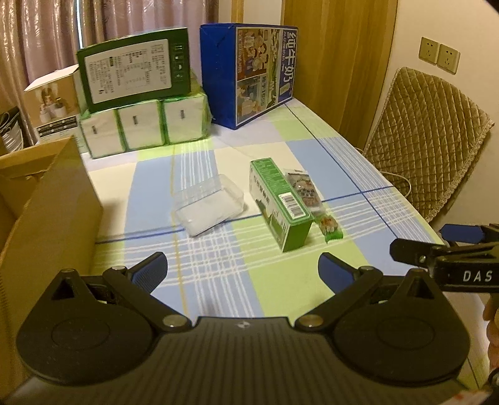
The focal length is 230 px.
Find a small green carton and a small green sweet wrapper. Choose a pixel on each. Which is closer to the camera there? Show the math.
Small green carton: pixel (281, 202), depth ≈ 25.8 cm
Small green sweet wrapper: pixel (329, 227), depth ≈ 28.8 cm
Comparison: 25.8 < 28.8
Closer to the camera: small green carton
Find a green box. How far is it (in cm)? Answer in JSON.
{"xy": [134, 78], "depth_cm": 33.7}
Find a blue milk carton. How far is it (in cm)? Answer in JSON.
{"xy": [249, 72], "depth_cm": 43.9}
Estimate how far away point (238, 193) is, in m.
0.344
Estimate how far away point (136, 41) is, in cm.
29.3
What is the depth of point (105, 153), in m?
0.409
